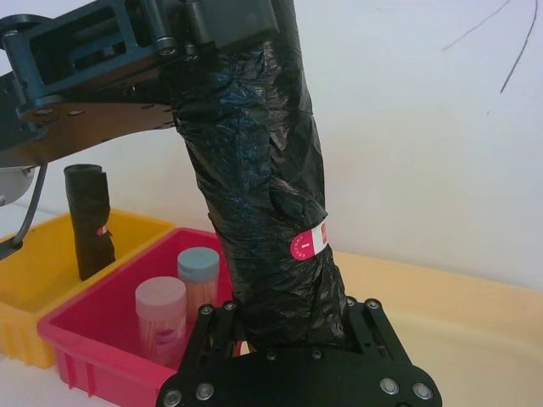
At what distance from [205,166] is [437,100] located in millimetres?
388

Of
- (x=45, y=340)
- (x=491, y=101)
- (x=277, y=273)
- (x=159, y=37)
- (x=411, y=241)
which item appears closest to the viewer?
(x=159, y=37)

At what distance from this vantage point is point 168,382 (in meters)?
0.10

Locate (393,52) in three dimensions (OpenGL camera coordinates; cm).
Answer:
(14.6, 18.3, -40.1)

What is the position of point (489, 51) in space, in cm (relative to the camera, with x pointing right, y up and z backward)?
(24.4, 17.2, -37.1)

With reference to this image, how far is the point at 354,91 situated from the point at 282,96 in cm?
36.1

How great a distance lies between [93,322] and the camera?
1.149 ft

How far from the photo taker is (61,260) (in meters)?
0.48

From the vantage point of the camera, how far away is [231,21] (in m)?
0.09

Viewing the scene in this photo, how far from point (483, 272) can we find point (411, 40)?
0.32 meters

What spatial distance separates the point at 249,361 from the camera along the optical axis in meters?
0.11

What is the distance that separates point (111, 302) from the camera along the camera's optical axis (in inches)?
14.60

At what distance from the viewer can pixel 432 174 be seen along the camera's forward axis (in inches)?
17.27

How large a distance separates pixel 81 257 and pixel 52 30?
41.4cm

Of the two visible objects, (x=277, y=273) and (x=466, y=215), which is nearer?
(x=277, y=273)

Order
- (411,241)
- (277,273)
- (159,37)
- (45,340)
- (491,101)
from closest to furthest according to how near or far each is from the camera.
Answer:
1. (159,37)
2. (277,273)
3. (45,340)
4. (491,101)
5. (411,241)

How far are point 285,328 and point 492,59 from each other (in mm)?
403

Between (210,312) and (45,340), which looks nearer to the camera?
(210,312)

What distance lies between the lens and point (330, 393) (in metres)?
0.10

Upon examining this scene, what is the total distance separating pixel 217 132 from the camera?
10.6cm

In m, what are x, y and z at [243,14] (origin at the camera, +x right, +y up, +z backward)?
(-0.008, 0.053, -0.093)

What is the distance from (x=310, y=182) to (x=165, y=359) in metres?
0.30

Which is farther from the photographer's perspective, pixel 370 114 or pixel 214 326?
pixel 370 114
